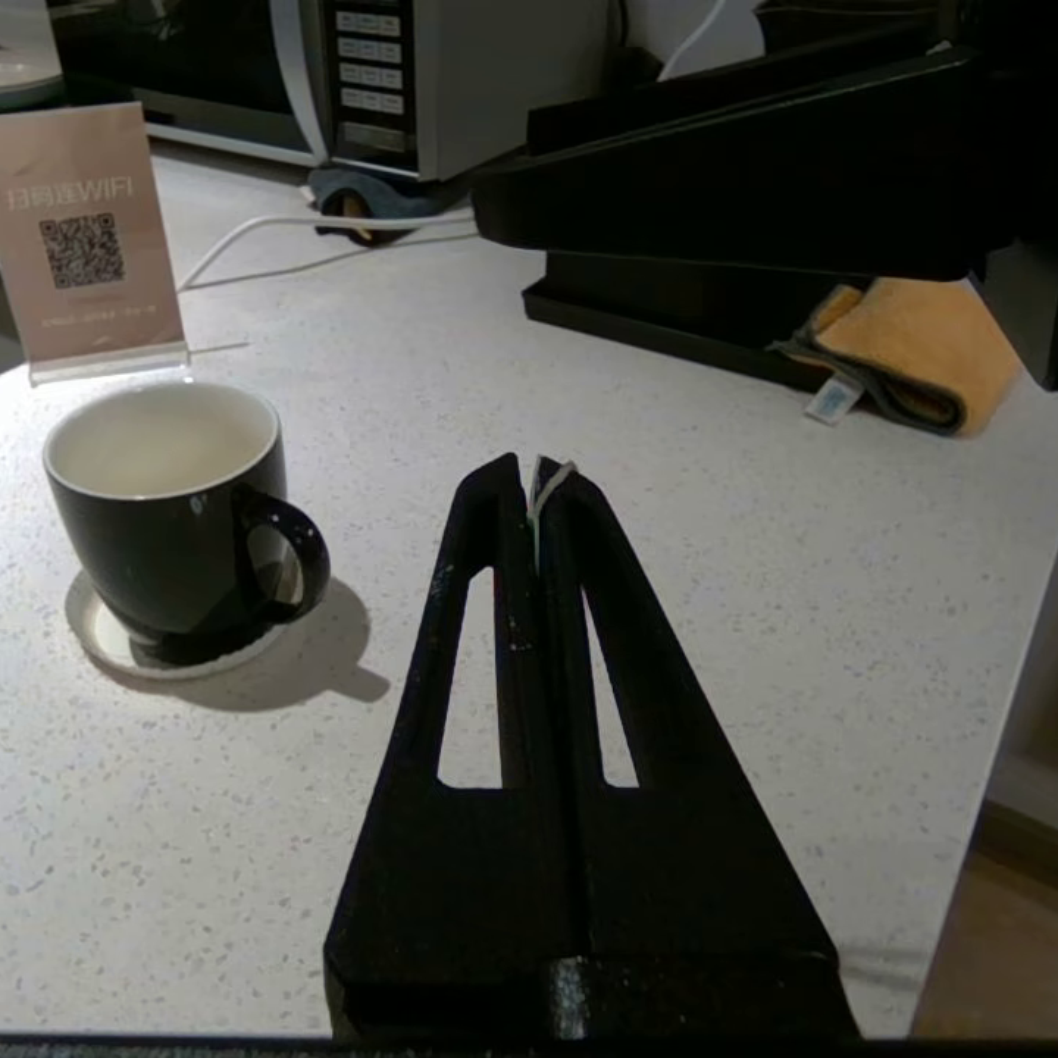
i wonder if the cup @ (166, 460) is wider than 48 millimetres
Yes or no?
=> yes
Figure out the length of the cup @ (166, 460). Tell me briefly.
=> Roughly 119 millimetres at its longest.
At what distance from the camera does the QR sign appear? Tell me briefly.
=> 572 millimetres or so.
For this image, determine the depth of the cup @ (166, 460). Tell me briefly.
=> I'd say 410 millimetres.
